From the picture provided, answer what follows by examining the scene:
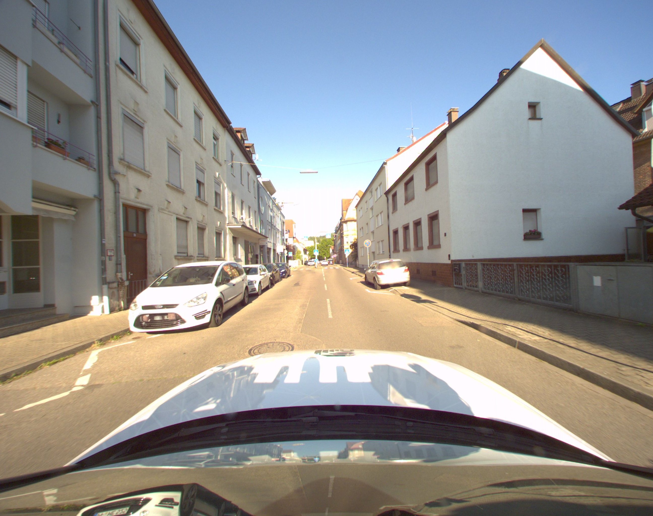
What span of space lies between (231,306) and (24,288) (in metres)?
5.67

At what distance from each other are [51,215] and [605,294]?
13142mm

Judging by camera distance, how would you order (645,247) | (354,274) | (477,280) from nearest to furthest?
(477,280)
(645,247)
(354,274)

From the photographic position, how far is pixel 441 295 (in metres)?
9.55

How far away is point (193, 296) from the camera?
18.2 feet

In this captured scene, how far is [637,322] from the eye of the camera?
4.50 m

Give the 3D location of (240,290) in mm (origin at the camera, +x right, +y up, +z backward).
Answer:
(-3014, -1118, -8163)

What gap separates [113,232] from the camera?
7.84m

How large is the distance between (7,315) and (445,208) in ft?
47.7

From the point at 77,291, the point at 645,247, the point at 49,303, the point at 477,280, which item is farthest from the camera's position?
the point at 645,247

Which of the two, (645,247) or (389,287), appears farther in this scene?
(645,247)

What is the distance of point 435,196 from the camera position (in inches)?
486

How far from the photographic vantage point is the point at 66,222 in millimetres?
7015

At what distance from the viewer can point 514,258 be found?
11.3 metres

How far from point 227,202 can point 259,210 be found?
9.76 metres

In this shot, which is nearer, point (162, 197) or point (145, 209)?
point (145, 209)

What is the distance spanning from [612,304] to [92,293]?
42.4 feet

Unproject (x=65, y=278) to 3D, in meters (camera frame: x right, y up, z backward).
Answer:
(-7.50, -0.62, -6.90)

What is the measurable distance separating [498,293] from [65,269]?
13.2 meters

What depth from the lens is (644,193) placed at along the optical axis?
9.36 m

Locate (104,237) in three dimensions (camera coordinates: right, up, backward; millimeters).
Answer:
(-6839, 569, -7364)

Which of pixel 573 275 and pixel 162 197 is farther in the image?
pixel 162 197

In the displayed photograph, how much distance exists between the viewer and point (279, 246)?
1681 inches
